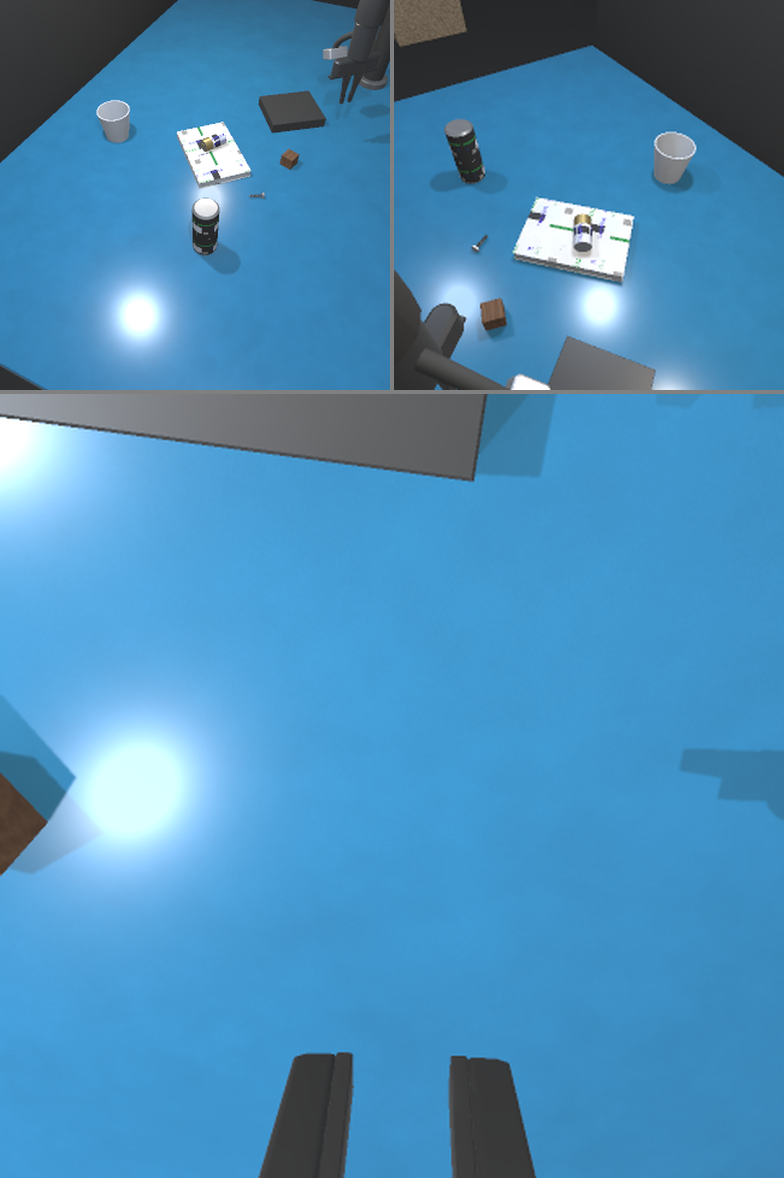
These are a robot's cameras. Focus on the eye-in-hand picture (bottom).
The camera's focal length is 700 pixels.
Who's farther from the camera here, the spot at pixel column 556, row 505 or the spot at pixel column 210, row 1077?
A. the spot at pixel column 556, row 505
B. the spot at pixel column 210, row 1077
=> B. the spot at pixel column 210, row 1077
Could you figure out which of the spot at pixel column 52, row 624 and the spot at pixel column 661, row 1030 is farther away?
A. the spot at pixel column 661, row 1030
B. the spot at pixel column 52, row 624
=> A. the spot at pixel column 661, row 1030
Which object has the greater depth, the spot at pixel column 293, row 981 or the spot at pixel column 167, row 660?
A. the spot at pixel column 167, row 660
B. the spot at pixel column 293, row 981
=> B. the spot at pixel column 293, row 981
Report the depth value at the spot at pixel column 245, row 904.
A. 0.370 m
B. 0.256 m
=> B. 0.256 m
How far is it from the spot at pixel column 167, row 660 over to the spot at pixel column 556, row 505?
A. 0.250 m
B. 0.122 m
=> B. 0.122 m
